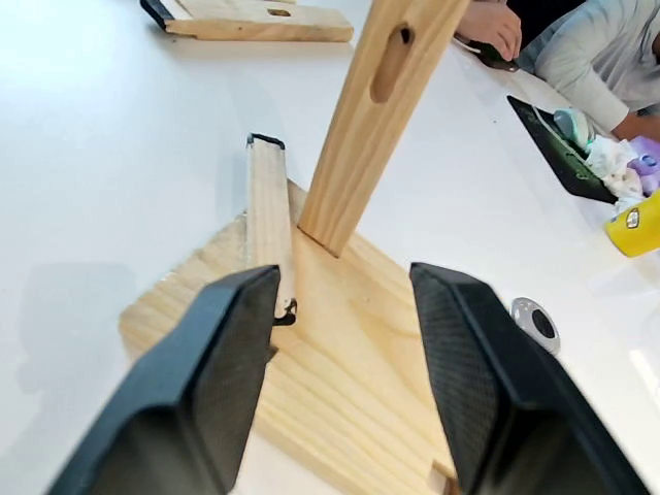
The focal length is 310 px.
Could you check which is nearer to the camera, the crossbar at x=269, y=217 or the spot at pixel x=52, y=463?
The spot at pixel x=52, y=463
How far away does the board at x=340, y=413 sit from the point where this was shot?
16.0 cm
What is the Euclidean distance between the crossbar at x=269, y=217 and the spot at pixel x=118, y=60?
17.8 cm
